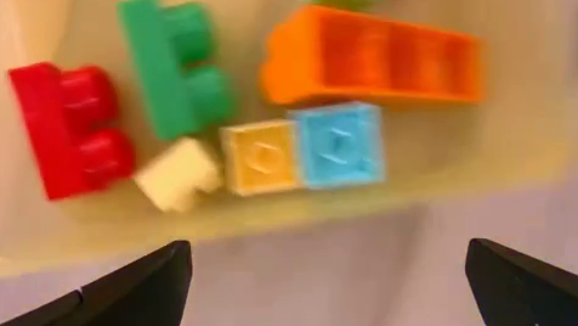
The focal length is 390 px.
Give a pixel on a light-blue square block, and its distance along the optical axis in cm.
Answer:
(338, 146), 16.7 cm

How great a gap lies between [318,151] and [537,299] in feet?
0.339

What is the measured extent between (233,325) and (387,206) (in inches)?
4.25

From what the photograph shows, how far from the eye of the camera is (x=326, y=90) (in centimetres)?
15.8

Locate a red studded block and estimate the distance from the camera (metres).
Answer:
(71, 128), 0.189 metres

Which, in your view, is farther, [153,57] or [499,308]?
[153,57]

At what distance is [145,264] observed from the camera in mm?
87

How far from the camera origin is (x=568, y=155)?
0.682 ft

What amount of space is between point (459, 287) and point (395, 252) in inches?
1.61

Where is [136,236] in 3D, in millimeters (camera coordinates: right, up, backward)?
(-84, -41, -217)

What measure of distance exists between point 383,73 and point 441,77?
30 mm

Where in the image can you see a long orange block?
(372, 57)

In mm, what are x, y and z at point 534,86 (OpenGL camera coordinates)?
(131, 40, -208)

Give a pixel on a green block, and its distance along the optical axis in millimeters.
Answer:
(174, 63), 182 millimeters

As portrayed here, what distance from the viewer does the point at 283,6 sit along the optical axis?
0.699ft

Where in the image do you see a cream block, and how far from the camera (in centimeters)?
[177, 173], 18.2 centimeters

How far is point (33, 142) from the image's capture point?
186mm

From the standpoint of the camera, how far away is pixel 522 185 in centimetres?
20.9

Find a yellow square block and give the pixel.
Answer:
(260, 157)

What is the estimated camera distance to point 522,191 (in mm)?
209

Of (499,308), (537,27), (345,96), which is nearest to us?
(499,308)

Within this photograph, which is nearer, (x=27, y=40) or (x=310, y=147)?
(x=310, y=147)

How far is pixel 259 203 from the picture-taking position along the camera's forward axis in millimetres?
214
